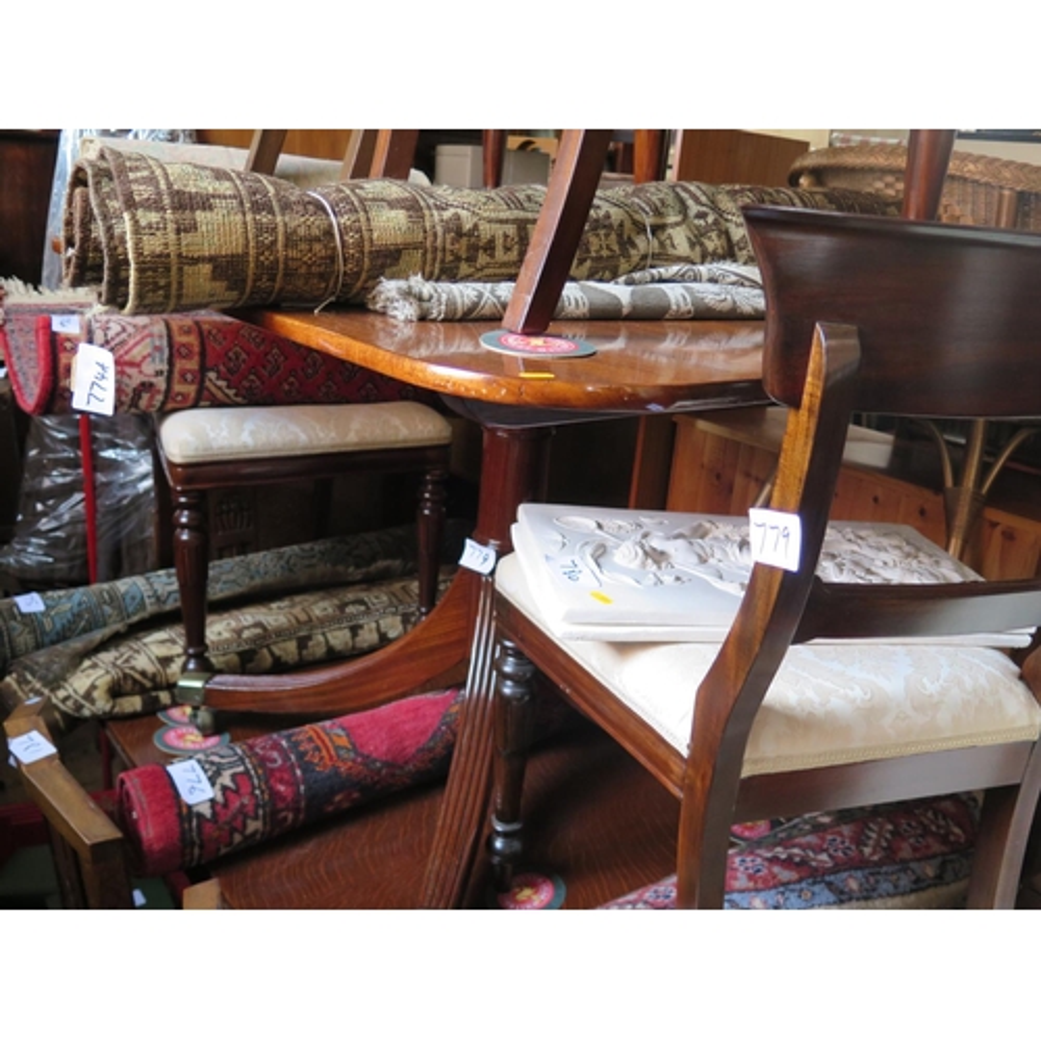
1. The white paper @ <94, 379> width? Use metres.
Around 0.06 metres across.
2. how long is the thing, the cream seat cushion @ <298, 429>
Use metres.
Estimated 0.48 metres.
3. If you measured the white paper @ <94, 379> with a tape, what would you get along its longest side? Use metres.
around 0.10 metres
